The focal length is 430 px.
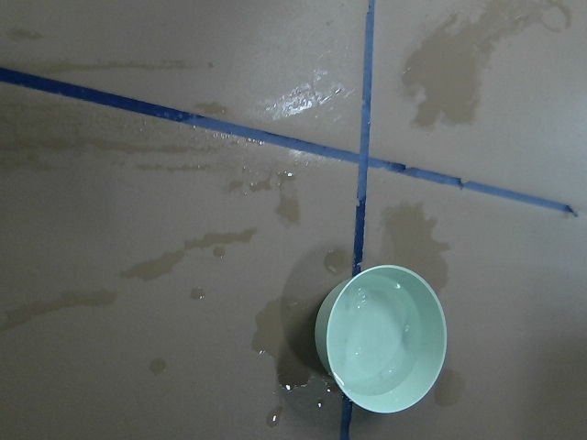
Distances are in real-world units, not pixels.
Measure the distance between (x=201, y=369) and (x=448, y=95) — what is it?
378mm

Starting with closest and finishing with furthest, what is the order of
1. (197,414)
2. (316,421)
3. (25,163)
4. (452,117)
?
1. (25,163)
2. (197,414)
3. (316,421)
4. (452,117)

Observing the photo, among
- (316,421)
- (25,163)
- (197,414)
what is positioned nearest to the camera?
(25,163)

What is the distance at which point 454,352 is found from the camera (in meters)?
0.433

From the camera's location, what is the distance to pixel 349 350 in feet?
1.244

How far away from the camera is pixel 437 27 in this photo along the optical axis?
18.76 inches

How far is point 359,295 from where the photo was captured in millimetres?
386

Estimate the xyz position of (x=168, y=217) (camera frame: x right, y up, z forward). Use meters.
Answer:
(-0.099, 0.004, 0.335)

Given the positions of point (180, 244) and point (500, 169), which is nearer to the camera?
point (180, 244)

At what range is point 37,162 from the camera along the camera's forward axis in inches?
11.93

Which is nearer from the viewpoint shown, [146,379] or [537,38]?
[146,379]

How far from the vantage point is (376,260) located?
1.339ft

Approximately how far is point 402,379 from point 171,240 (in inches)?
9.27

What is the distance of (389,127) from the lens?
0.432 m

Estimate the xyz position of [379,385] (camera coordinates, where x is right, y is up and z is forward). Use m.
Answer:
(0.076, -0.145, 0.380)

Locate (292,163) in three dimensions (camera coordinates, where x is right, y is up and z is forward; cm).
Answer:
(-0.2, 5.3, 38.4)

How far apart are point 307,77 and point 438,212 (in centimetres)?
19.2

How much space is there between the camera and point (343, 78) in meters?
0.417

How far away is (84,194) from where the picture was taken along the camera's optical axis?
0.313 meters

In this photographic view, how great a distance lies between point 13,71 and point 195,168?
14.4cm

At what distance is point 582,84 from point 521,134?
0.510ft

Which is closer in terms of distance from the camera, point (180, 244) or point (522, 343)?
point (180, 244)

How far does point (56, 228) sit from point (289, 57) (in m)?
0.246
